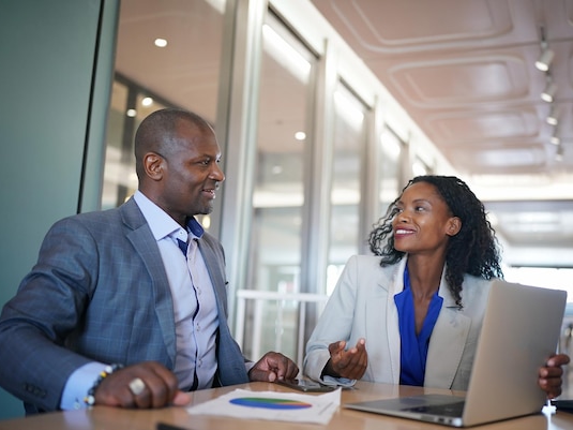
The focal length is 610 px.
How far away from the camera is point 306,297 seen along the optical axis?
3421 millimetres

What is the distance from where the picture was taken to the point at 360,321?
197 centimetres

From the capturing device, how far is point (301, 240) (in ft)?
16.2

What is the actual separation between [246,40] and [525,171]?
639cm

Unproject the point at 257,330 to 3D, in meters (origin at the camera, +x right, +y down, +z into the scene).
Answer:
(-0.18, 0.71, 3.76)

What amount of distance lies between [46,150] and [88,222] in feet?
3.17

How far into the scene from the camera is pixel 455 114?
6620mm

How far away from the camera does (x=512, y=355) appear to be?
110 centimetres

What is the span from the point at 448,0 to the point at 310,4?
0.98m

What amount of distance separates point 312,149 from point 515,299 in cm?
398

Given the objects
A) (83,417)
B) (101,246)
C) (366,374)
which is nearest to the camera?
(83,417)

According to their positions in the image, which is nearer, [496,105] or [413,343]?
[413,343]

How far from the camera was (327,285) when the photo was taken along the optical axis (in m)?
5.16

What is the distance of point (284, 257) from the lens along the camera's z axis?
475 cm

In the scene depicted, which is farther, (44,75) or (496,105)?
(496,105)

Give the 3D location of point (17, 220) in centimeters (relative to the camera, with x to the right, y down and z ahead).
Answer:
(-91, 2, 208)

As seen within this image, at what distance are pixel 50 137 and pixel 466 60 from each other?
3.92m

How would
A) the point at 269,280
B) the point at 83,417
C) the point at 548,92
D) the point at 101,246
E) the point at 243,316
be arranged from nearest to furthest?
the point at 83,417
the point at 101,246
the point at 243,316
the point at 269,280
the point at 548,92

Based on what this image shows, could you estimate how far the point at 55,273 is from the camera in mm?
1221

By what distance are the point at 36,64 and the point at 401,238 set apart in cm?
141

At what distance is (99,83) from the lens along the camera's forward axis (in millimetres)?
2430

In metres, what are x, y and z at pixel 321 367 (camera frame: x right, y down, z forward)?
(0.10, 0.41, 1.66)

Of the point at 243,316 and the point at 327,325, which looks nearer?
the point at 327,325
